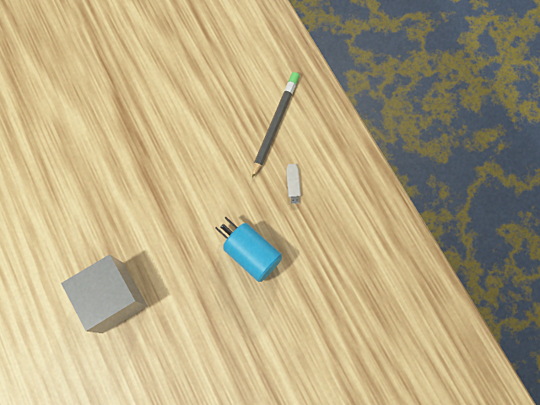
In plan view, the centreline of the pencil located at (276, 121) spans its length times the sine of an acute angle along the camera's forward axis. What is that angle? 68°
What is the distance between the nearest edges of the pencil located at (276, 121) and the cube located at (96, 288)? 15 cm
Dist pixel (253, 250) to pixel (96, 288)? 14 cm
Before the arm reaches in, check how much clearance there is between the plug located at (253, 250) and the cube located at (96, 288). 9 cm
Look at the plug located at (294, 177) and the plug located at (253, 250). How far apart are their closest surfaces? 5 cm
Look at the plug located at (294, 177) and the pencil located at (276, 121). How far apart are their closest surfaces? 2 cm
